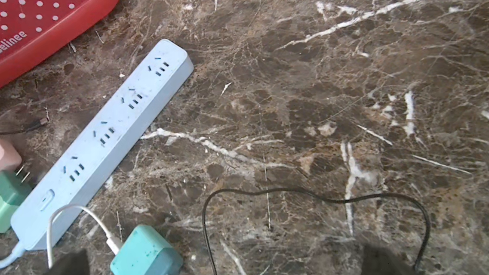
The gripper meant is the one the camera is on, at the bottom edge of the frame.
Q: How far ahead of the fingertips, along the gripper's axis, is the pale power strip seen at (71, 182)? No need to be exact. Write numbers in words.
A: fifteen centimetres
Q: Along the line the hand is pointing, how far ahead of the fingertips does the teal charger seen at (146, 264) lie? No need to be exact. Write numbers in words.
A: nine centimetres
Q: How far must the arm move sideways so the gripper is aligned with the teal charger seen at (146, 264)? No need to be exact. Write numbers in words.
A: seven centimetres to the left
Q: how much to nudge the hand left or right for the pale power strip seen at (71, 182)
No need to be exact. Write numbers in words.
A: fifteen centimetres to the left
